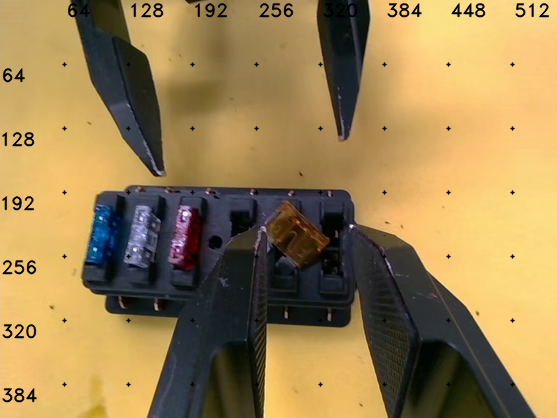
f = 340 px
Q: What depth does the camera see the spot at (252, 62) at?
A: The distance between the camera and the spot at (252, 62) comes out to 16.2 centimeters.
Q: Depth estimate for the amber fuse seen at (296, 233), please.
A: Looking through the camera, the amber fuse seen at (296, 233) is about 11.1 centimeters away.
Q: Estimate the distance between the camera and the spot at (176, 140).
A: Relative to the camera, the spot at (176, 140) sits at a depth of 15.5 centimeters.
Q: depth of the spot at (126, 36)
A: In this image, the depth of the spot at (126, 36) is roughly 13.4 centimeters.
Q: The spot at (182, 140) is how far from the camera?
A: The depth of the spot at (182, 140) is 15.5 centimeters.
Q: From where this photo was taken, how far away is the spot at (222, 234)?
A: The spot at (222, 234) has a depth from the camera of 11.7 centimeters.
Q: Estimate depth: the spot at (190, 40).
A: Relative to the camera, the spot at (190, 40) sits at a depth of 16.8 centimeters.
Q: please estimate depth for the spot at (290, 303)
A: From the viewpoint of this photo, the spot at (290, 303) is 11.2 centimeters away.
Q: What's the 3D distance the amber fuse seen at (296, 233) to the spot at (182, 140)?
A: The 3D distance between the amber fuse seen at (296, 233) and the spot at (182, 140) comes to 7.6 centimeters.
